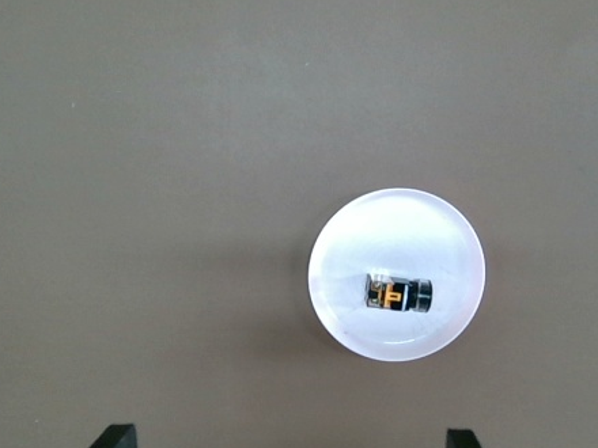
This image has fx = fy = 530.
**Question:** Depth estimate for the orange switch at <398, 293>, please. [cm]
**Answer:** approximately 52.8 cm

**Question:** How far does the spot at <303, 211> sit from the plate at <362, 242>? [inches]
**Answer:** approximately 2.8 in

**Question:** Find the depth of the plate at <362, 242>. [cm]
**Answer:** approximately 55.7 cm

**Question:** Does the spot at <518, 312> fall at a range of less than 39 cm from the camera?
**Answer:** no

